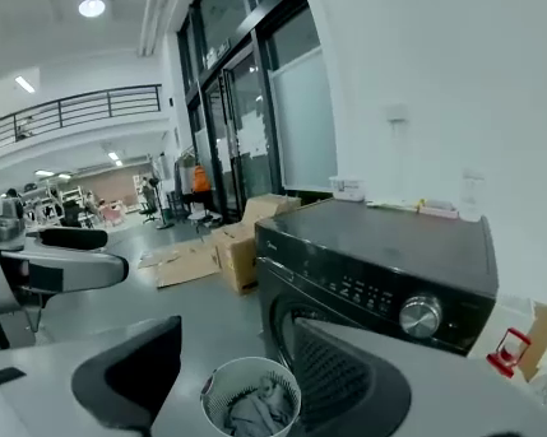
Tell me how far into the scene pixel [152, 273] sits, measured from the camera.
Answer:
1.88 m
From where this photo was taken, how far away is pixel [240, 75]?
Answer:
2.07 m
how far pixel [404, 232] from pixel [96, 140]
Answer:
5.43 m
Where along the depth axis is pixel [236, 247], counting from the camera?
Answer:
1.41 m
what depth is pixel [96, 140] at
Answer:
3.13 m
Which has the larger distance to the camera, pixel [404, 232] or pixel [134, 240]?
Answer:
Pixel [134, 240]
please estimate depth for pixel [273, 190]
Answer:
2.16 m
